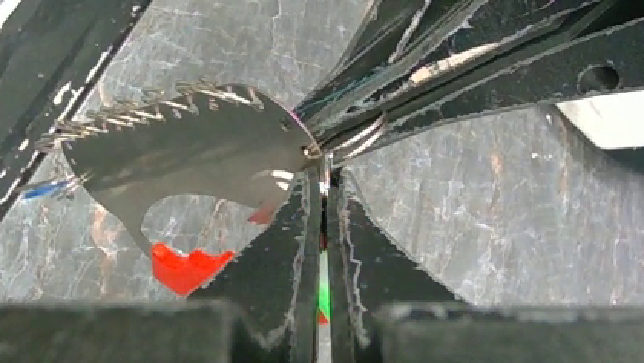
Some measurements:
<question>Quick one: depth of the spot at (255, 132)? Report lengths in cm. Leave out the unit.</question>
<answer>16.8</answer>
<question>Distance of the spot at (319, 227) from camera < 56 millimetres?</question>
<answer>no</answer>
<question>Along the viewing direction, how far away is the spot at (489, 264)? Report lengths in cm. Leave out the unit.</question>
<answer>59.7</answer>
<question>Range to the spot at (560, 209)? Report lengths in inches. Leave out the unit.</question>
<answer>26.0</answer>
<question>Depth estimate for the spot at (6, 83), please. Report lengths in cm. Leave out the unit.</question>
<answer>38.2</answer>
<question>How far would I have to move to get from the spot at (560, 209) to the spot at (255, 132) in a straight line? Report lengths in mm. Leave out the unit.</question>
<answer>554</answer>
